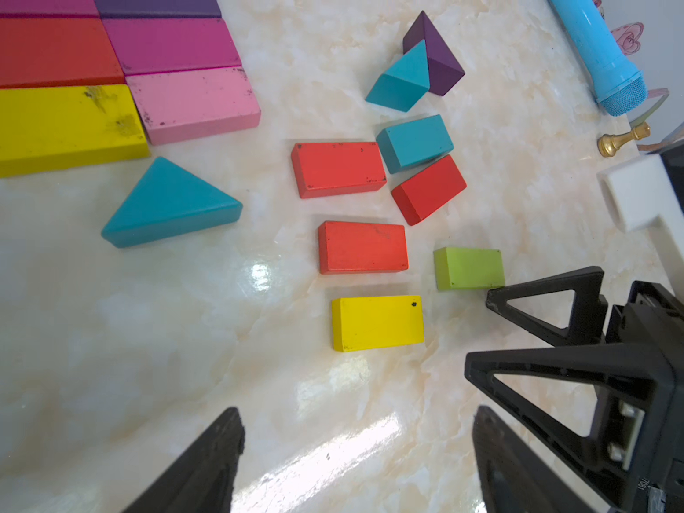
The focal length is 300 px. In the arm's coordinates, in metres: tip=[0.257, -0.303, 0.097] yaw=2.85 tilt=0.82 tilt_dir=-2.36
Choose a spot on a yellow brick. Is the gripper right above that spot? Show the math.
Yellow brick: pixel (31, 130)
Going straight down, the gripper lands at: (291, 383)
Error right in the picture ≈ -0.122 m
Error up in the picture ≈ 0.106 m
Picture right, in the arm's axes = (cos(yaw), sin(yaw)) = (cos(2.85), sin(2.85)) = (-0.958, 0.287)
Picture up, in the arm's axes = (-sin(yaw), cos(yaw)) = (-0.287, -0.958)
Move = error right × picture right + error up × picture up = -0.122 × (-0.958, 0.287) + 0.106 × (-0.287, -0.958) = (0.086, -0.137) m
Target = tip + move = (0.257, -0.303) + (0.086, -0.137) = (0.343, -0.440) m
Length of the move = √(0.086² + (-0.137)²) = 0.162 m
Lined up (within 0.02 m)? 0.162 ≥ 0.02, so no
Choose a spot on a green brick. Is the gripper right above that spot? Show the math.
Green brick: pixel (465, 268)
Going straight down, the gripper lands at: (291, 383)
Error right in the picture ≈ 0.124 m
Error up in the picture ≈ 0.070 m
Picture right, in the arm's axes = (cos(yaw), sin(yaw)) = (cos(2.85), sin(2.85)) = (-0.958, 0.287)
Picture up, in the arm's axes = (-sin(yaw), cos(yaw)) = (-0.287, -0.958)
Move = error right × picture right + error up × picture up = 0.124 × (-0.958, 0.287) + 0.070 × (-0.287, -0.958) = (-0.139, -0.031) m
Target = tip + move = (0.257, -0.303) + (-0.139, -0.031) = (0.118, -0.334) m
Length of the move = √((-0.139)² + (-0.031)²) = 0.142 m
Lined up (within 0.02 m)? 0.142 ≥ 0.02, so no
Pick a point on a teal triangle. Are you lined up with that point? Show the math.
Teal triangle: pixel (174, 204)
Going straight down, the gripper lands at: (291, 383)
Error right in the picture ≈ -0.064 m
Error up in the picture ≈ 0.080 m
Picture right, in the arm's axes = (cos(yaw), sin(yaw)) = (cos(2.85), sin(2.85)) = (-0.958, 0.287)
Picture up, in the arm's axes = (-sin(yaw), cos(yaw)) = (-0.287, -0.958)
Move = error right × picture right + error up × picture up = -0.064 × (-0.958, 0.287) + 0.080 × (-0.287, -0.958) = (0.038, -0.095) m
Target = tip + move = (0.257, -0.303) + (0.038, -0.095) = (0.295, -0.398) m
Length of the move = √(0.038² + (-0.095)²) = 0.102 m
Lined up (within 0.02 m)? 0.102 ≥ 0.02, so no
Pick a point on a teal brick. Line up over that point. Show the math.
Teal brick: pixel (415, 141)
Going straight down, the gripper lands at: (291, 383)
Error right in the picture ≈ 0.082 m
Error up in the picture ≈ 0.157 m
Picture right, in the arm's axes = (cos(yaw), sin(yaw)) = (cos(2.85), sin(2.85)) = (-0.958, 0.287)
Picture up, in the arm's axes = (-sin(yaw), cos(yaw)) = (-0.287, -0.958)
Move = error right × picture right + error up × picture up = 0.082 × (-0.958, 0.287) + 0.157 × (-0.287, -0.958) = (-0.124, -0.127) m
Target = tip + move = (0.257, -0.303) + (-0.124, -0.127) = (0.133, -0.430) m
Length of the move = √((-0.124)² + (-0.127)²) = 0.177 m
Lined up before moving (within 0.02 m)? 0.177 ≥ 0.02, so no
